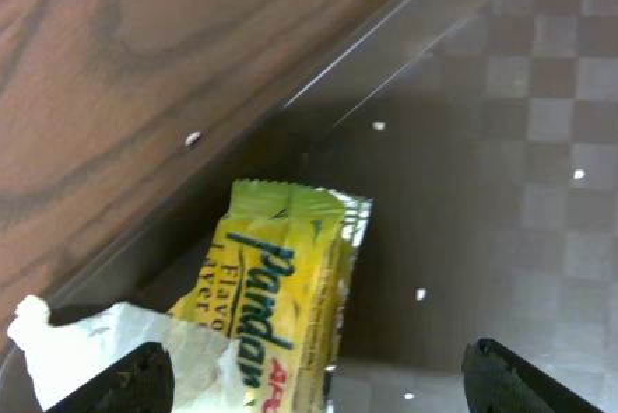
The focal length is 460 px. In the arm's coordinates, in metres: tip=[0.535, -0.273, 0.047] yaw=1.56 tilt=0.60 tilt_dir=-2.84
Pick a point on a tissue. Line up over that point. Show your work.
Tissue: pixel (73, 350)
Going straight down, the gripper lands at: (328, 343)
Gap right in the image ~ -0.075 m
Gap up in the image ~ -0.006 m
Image right, in the arm's axes = (cos(yaw), sin(yaw)) = (cos(1.56), sin(1.56)) = (0.011, 1.000)
Image up, in the arm's axes = (-sin(yaw), cos(yaw)) = (-1.000, 0.011)
Move = gap right * image right + gap up * image up = -0.075 * (0.011, 1.000) + (-0.006) * (-1.000, 0.011) = (0.005, -0.075) m
Target = tip + move = (0.535, -0.273) + (0.005, -0.075) = (0.540, -0.348) m
Distance to move = sqrt(0.005**2 + (-0.075)**2) = 0.075 m
Already lined up (within 0.02 m)? 0.075 >= 0.02, so no
